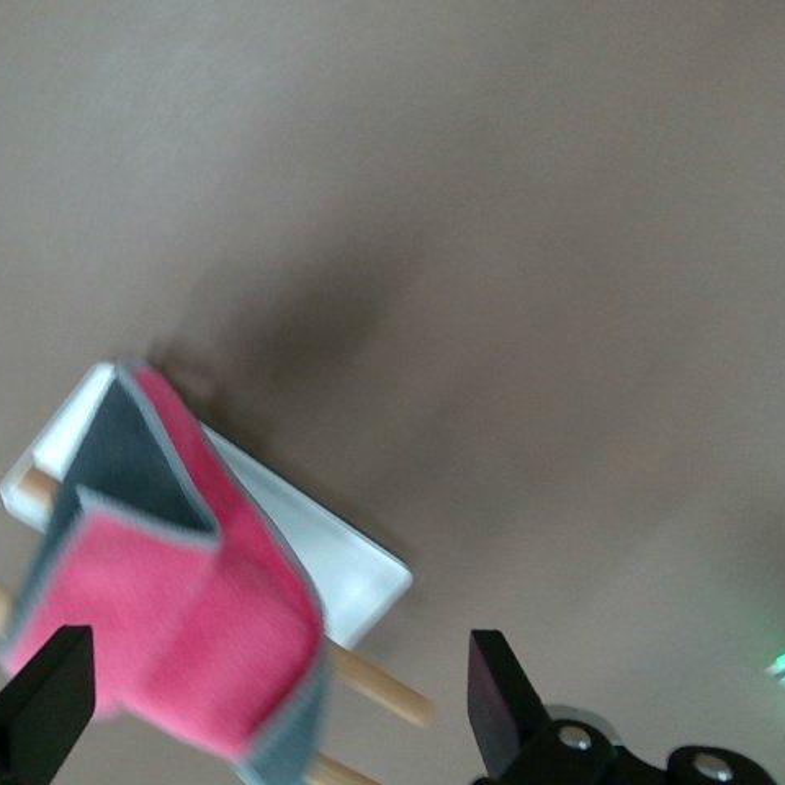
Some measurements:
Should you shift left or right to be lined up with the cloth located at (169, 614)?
left

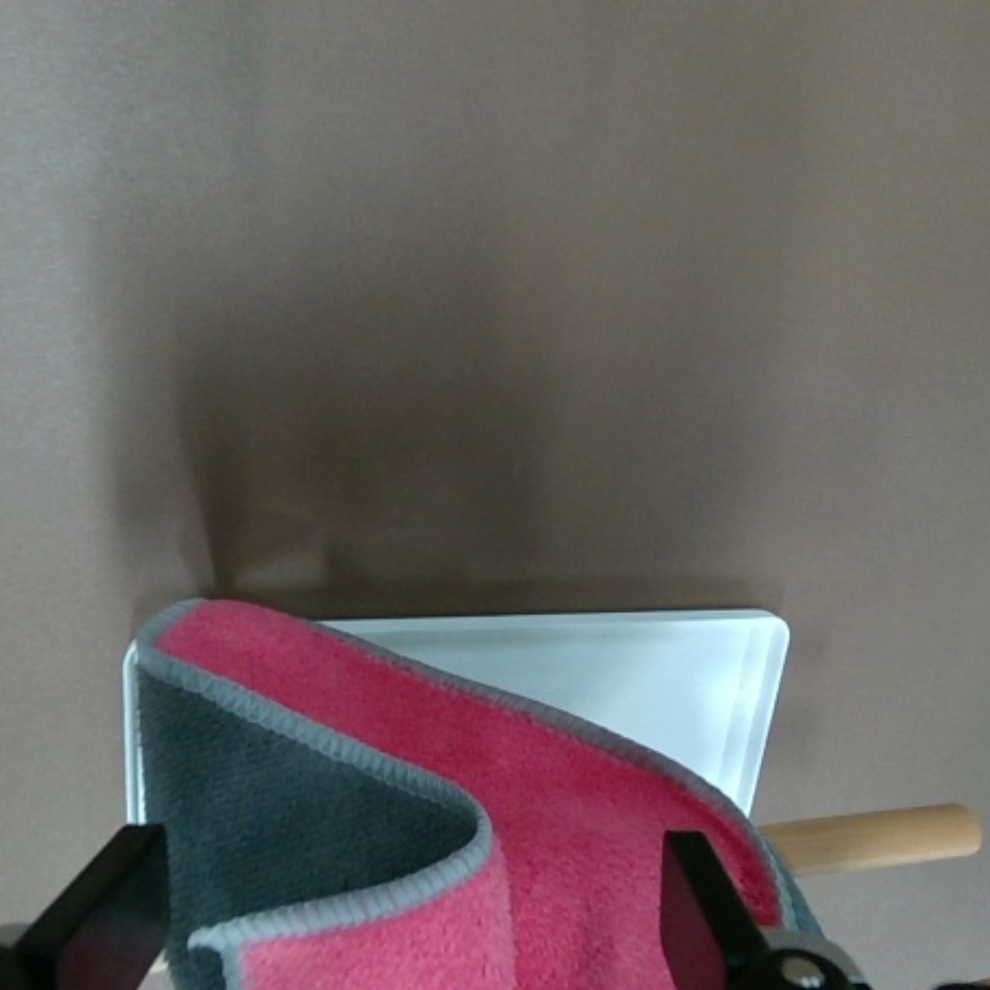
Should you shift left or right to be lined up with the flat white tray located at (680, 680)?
right

